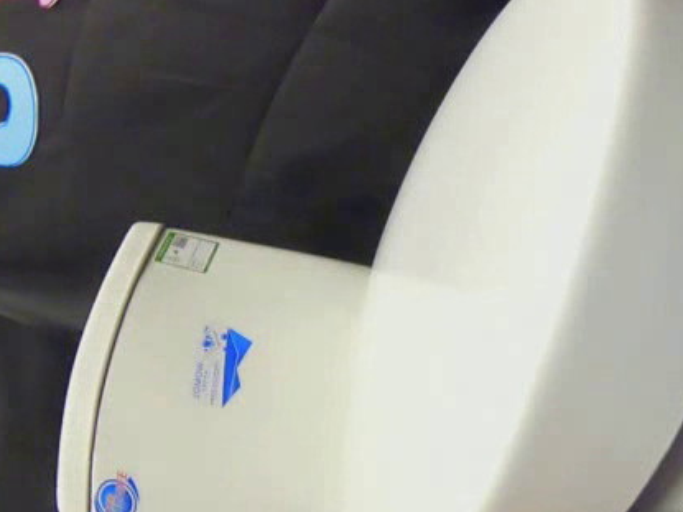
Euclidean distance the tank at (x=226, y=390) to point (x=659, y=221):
485 millimeters
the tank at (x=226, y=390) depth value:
509 millimeters
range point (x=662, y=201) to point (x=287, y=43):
672 millimeters
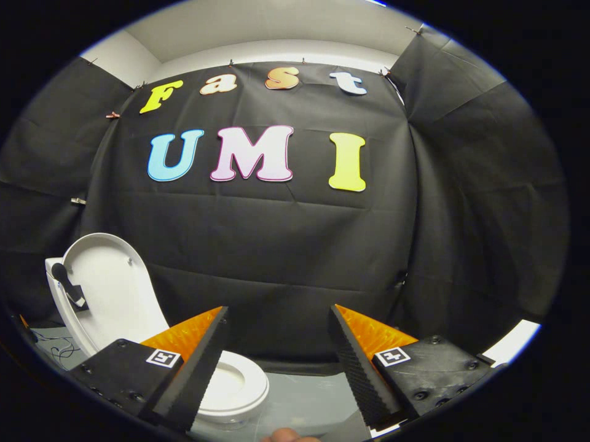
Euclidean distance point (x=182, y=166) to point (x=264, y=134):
434 millimeters
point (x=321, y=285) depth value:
774 millimeters
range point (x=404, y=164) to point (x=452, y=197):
301 millimeters
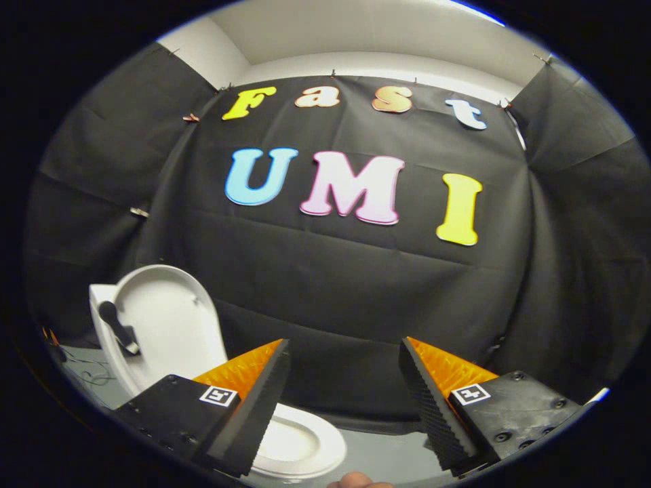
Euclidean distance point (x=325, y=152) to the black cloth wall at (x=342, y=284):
634 millimeters
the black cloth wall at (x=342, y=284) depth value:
746 millimeters
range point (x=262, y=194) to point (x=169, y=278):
571 millimeters
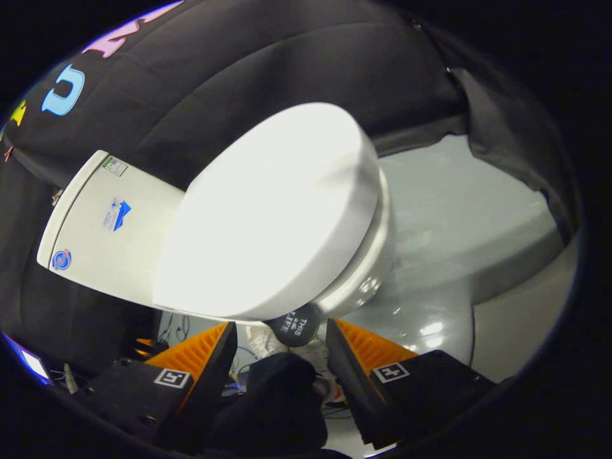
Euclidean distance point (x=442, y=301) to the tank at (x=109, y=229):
765 millimeters
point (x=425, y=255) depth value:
445 millimeters
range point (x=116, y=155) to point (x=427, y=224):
1132 millimeters
